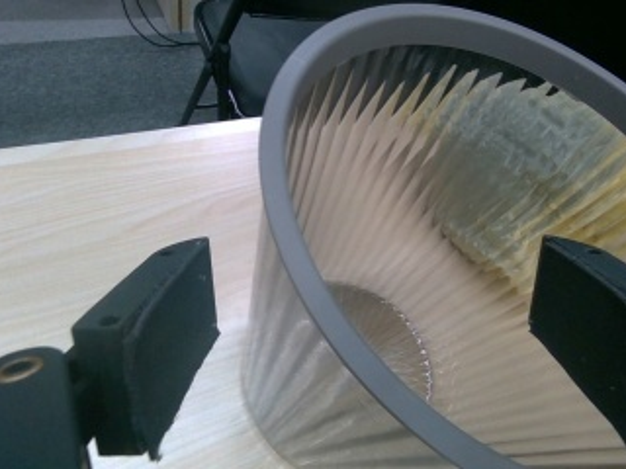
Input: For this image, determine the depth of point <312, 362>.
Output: Looks like 12.5cm.
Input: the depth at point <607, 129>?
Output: 20.0cm, roughly.
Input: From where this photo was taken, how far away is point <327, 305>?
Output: Close to 10.7cm.
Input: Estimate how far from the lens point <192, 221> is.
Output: The camera is 39.9cm from point <192, 221>.
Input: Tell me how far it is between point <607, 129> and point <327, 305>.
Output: approx 18.2cm
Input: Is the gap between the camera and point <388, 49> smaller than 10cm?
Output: No
